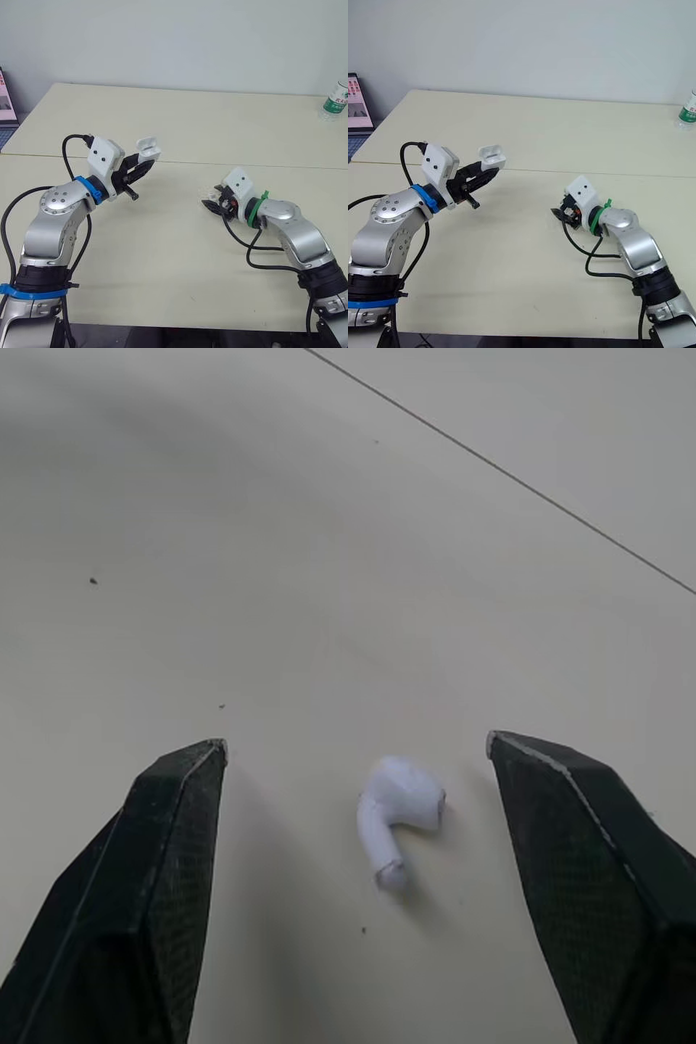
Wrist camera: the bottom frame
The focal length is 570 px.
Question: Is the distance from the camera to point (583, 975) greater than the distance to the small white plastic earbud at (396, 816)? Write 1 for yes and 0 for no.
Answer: 0

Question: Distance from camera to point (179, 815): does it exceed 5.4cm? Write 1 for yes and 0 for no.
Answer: 1

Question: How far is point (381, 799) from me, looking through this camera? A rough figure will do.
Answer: Approximately 11cm.

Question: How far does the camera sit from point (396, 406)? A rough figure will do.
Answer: Approximately 22cm.

